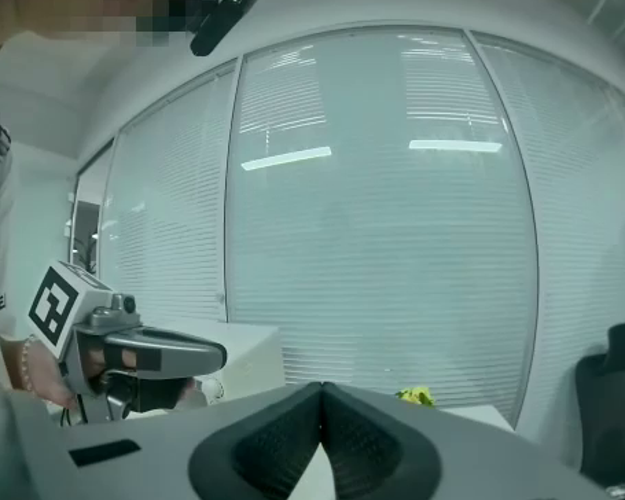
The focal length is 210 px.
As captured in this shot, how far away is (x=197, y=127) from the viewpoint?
86.7cm

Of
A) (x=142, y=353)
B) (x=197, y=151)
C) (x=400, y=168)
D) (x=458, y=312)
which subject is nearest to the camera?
(x=142, y=353)

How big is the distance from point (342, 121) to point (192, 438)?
0.820m

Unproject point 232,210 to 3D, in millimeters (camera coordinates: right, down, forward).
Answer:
(-288, -147, 739)

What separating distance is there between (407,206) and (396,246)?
0.125 meters

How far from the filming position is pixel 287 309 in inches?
25.07

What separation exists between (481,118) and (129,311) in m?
1.006

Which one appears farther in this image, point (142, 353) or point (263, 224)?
point (263, 224)

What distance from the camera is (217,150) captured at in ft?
2.626

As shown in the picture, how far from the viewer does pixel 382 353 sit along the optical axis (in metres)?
0.544

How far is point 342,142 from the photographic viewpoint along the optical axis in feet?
2.180

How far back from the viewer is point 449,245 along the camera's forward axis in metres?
0.538

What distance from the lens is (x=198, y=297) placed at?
0.730m

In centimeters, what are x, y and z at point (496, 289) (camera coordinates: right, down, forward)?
(54.3, 9.6, 48.1)

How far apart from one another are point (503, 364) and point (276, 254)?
2.668 ft

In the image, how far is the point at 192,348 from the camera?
14.6cm

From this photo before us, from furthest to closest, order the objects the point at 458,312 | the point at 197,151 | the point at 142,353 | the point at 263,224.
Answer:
the point at 197,151 > the point at 263,224 > the point at 458,312 > the point at 142,353

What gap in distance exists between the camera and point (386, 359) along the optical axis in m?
0.538

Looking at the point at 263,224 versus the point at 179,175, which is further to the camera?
the point at 179,175

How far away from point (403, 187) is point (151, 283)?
3.557ft

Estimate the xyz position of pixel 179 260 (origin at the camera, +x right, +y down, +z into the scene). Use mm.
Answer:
(-549, 28, 780)

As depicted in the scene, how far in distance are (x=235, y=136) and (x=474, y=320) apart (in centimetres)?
106.6

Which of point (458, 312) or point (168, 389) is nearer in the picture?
point (168, 389)
